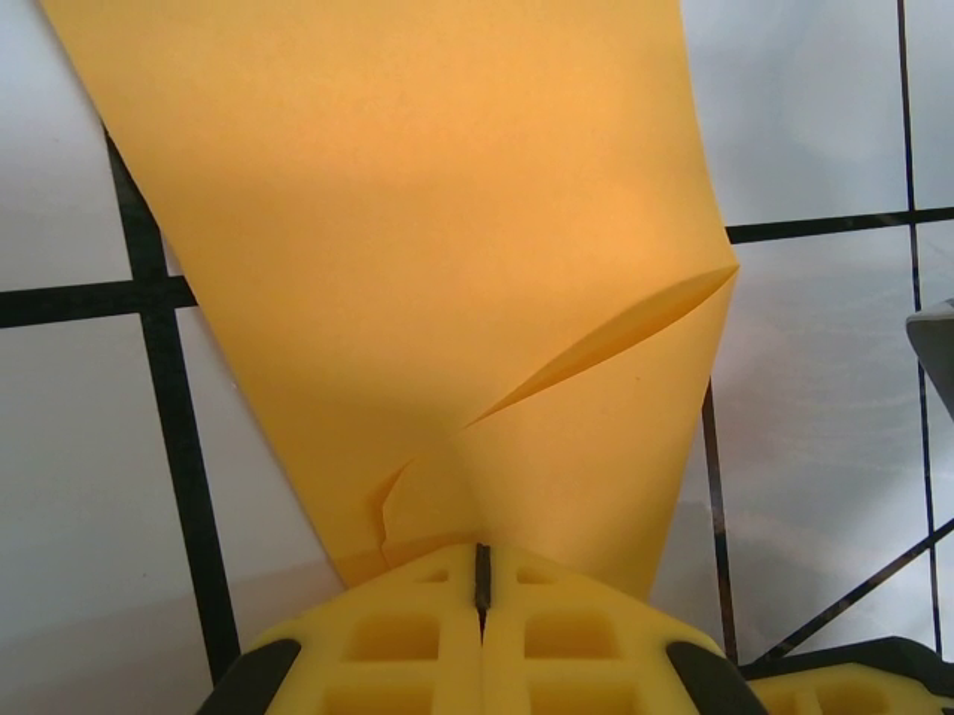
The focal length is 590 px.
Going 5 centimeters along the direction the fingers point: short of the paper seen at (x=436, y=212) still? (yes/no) no
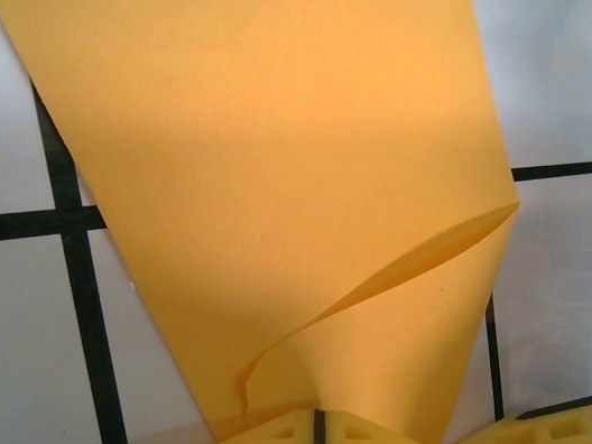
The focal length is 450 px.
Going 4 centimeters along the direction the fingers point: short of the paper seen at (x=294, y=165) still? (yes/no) no
